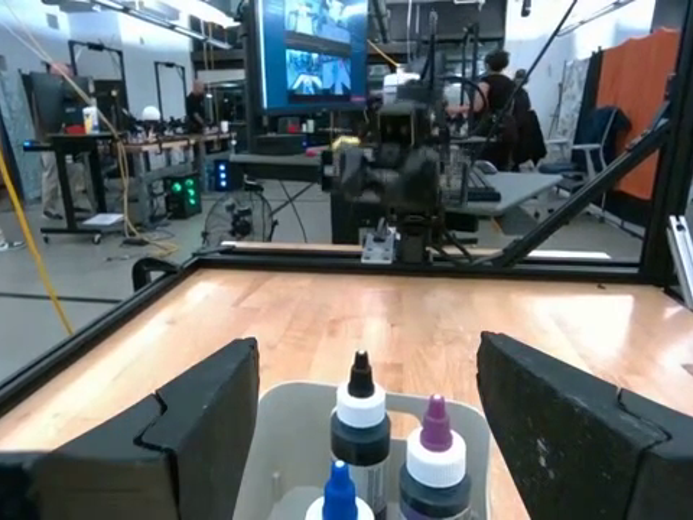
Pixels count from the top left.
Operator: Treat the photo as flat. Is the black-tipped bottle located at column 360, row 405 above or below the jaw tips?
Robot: In the photo, the black-tipped bottle located at column 360, row 405 is below the jaw tips.
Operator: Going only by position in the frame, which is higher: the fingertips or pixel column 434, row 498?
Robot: In the frame, the fingertips appear higher than pixel column 434, row 498.
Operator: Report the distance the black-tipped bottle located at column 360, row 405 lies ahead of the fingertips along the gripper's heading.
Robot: Something like 10.2 cm.
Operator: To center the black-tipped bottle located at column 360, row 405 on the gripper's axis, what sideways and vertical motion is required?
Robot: You'd move 0.9 cm to the right and 9.2 cm down.
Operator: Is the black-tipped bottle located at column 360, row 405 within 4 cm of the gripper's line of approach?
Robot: no
